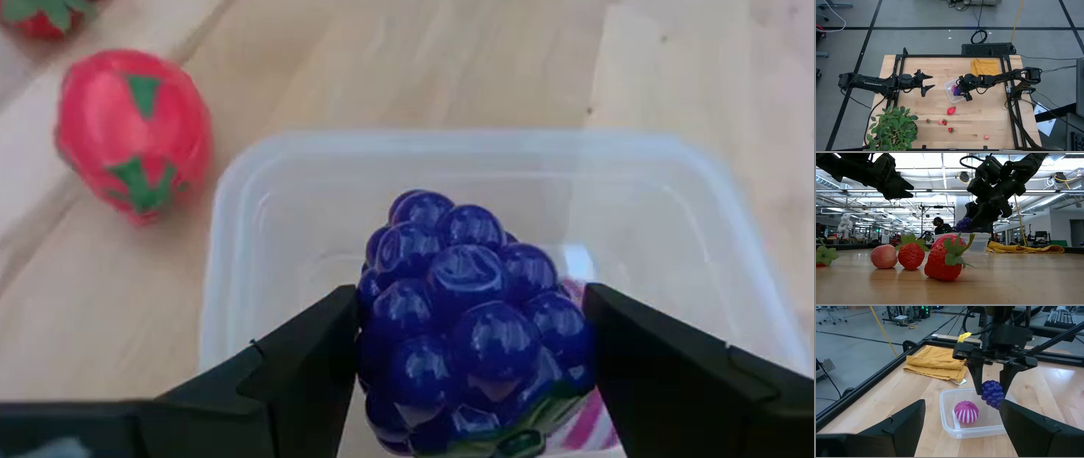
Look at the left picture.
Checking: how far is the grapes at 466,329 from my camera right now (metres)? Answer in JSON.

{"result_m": 0.07}

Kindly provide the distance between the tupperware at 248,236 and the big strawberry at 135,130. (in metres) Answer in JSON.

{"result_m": 0.05}

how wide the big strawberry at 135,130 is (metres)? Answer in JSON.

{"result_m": 0.05}

